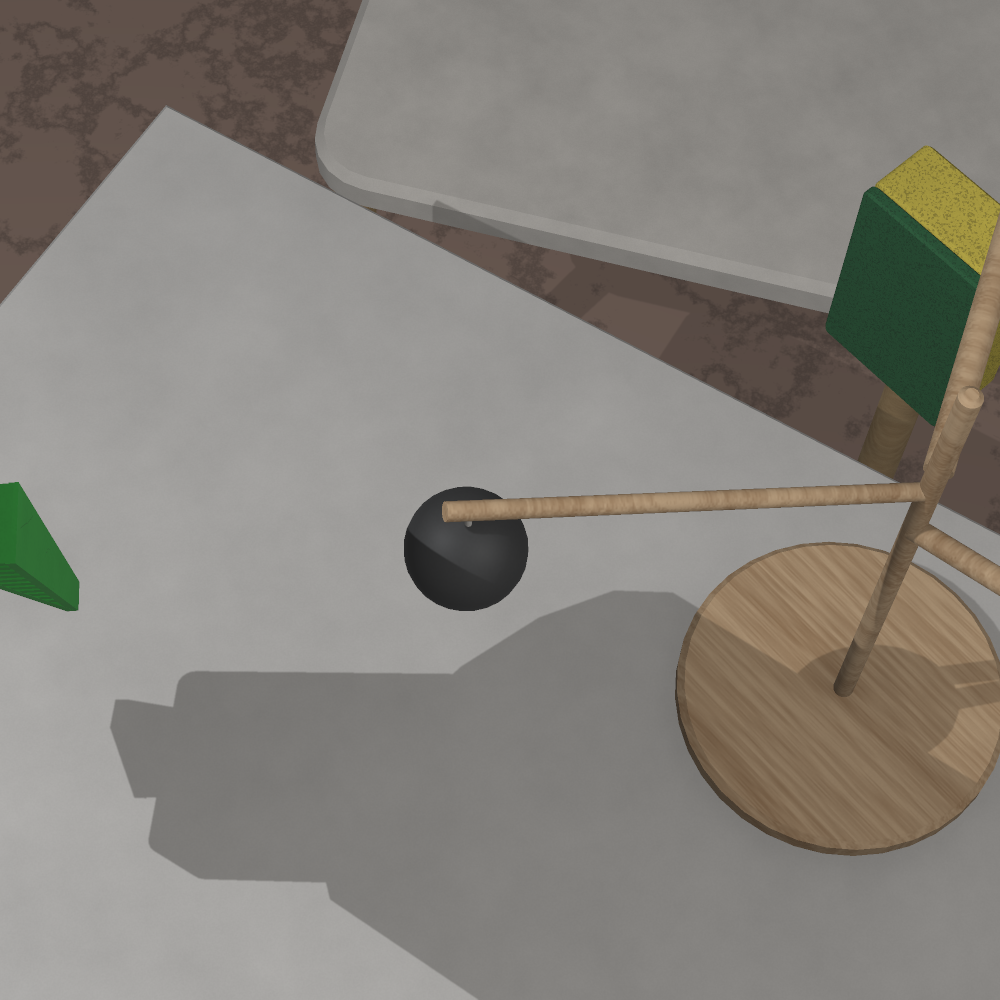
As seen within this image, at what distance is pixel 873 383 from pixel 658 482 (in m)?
0.90

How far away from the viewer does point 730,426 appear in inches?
40.11

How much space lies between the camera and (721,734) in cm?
93.4

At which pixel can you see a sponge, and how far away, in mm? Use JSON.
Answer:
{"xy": [915, 278], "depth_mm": 879}

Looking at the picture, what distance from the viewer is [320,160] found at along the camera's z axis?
1.41 meters

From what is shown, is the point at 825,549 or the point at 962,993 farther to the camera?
the point at 825,549

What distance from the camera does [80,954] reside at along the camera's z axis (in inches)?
35.29

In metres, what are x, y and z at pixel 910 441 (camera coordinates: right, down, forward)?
(0.343, -0.049, 1.844)

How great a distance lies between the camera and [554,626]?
0.97 m

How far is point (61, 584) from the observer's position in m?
0.76

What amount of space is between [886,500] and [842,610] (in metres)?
0.19

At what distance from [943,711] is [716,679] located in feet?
0.32

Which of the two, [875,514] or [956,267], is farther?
[875,514]

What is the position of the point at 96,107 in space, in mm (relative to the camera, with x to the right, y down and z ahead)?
(-361, -351, 1976)

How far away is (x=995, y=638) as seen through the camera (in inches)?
38.33

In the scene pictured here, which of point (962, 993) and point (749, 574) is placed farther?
point (749, 574)

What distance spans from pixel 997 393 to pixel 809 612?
0.96m

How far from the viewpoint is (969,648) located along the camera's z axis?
956mm
